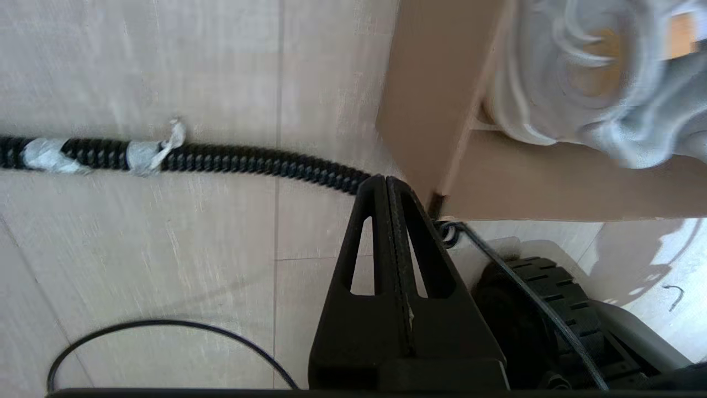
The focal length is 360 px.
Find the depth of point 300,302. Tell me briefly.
Looks like 39.7 cm.
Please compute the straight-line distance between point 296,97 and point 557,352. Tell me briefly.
About 32.1 cm.
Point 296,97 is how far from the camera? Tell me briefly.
Depth: 26.4 cm.
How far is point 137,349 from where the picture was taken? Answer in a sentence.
That's 37.9 cm.
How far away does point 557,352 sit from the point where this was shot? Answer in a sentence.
I'd say 32.7 cm.
